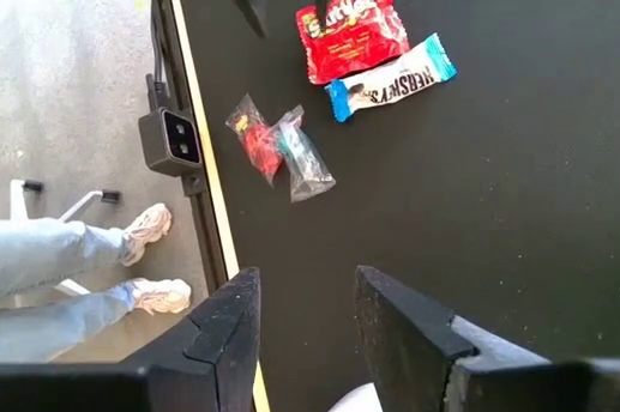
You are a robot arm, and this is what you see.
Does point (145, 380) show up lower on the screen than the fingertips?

yes

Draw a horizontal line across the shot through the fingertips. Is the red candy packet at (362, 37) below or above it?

above

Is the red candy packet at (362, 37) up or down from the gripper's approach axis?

up

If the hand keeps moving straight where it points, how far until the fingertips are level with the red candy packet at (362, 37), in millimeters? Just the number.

237

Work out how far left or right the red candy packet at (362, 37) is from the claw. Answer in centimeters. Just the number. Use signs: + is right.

+5.6

